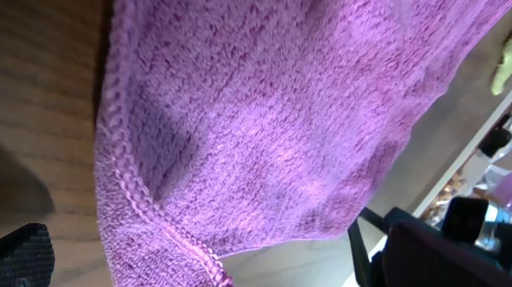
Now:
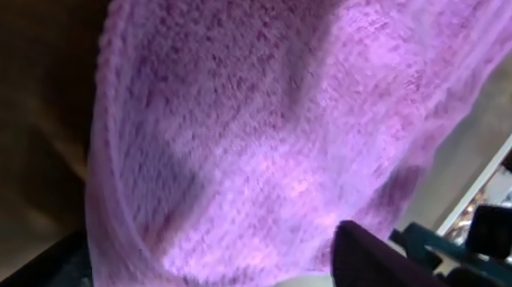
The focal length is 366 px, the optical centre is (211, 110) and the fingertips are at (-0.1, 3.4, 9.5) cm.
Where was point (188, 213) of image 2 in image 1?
[184, 172]
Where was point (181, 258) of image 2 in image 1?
[176, 214]
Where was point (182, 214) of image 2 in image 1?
[178, 173]
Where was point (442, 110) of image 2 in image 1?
[421, 88]
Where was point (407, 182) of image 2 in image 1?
[384, 156]
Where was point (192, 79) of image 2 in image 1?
[191, 45]
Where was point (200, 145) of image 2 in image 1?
[196, 108]
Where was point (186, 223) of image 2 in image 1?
[182, 182]
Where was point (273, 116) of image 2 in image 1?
[263, 84]
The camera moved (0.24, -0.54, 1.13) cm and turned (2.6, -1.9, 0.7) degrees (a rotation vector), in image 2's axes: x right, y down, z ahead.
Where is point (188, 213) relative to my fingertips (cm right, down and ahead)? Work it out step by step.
Match in image 1: (184, 172)
Lens distortion: small
With the camera's turn undone = (184, 172) rotated by (-2.6, 1.9, -0.7) degrees = (197, 189)
Disparity in y = 189 − 213 = -24 px
Pixels from centre = 189 − 110 = 79 px
Depth = (focal length × move down − pixels from centre × move ahead) ÷ disparity = (366 × (-0.54) − 79 × 1.13) ÷ (-24) = (-197.64 − 89.27) ÷ (-24) = -286.91 ÷ (-24) = 12.0 cm
Right of the camera = (x − centre x) × depth ÷ focal length = (188 − 211) × 12.0 ÷ 366 = -0.8 cm
Down from the camera = (y − centre y) × depth ÷ focal length = (213 − 110) × 12.0 ÷ 366 = 3.4 cm
Offset = (right, down, depth) − fingertips = (-0.8, 3.4, 12.0) − (-0.1, 3.4, 9.5) = (-0.7, 0.0, 2.5) cm
Would closing now pinch that exact spot? no
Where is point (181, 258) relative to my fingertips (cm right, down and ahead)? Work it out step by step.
Match in image 1: (176, 214)
Lens distortion: small
With the camera's turn undone = (176, 214) rotated by (-2.6, 1.9, -0.7) degrees = (189, 232)
Disparity in y = 232 − 258 = -26 px
Pixels from centre = 232 − 110 = 122 px
Depth = (focal length × move down − pixels from centre × move ahead) ÷ disparity = (366 × (-0.54) − 122 × 1.13) ÷ (-26) = (-197.64 − 137.86) ÷ (-26) = -335.5 ÷ (-26) = 12.9 cm
Right of the camera = (x − centre x) × depth ÷ focal length = (181 − 211) × 12.9 ÷ 366 = -1.1 cm
Down from the camera = (y − centre y) × depth ÷ focal length = (258 − 110) × 12.9 ÷ 366 = 5.2 cm
Offset = (right, down, depth) − fingertips = (-1.1, 5.2, 12.9) − (-0.1, 3.4, 9.5) = (-1.0, 1.8, 3.4) cm
Would closing now pinch that exact spot? no
